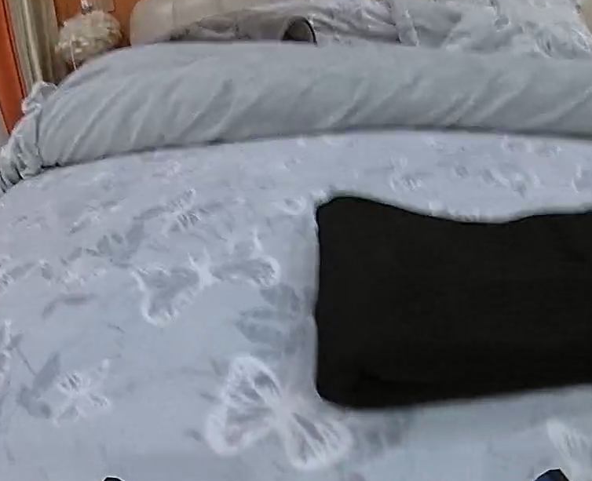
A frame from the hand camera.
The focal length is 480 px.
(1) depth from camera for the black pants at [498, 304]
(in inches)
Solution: 11.9 in
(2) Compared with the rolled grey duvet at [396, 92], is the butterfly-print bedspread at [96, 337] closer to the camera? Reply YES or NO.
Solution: YES
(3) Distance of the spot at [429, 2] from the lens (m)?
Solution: 1.191 m
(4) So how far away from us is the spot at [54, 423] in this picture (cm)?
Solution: 31.9 cm
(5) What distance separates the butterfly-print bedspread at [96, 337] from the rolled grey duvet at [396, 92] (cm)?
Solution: 66.7 cm
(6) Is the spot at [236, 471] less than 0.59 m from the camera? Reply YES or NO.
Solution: YES
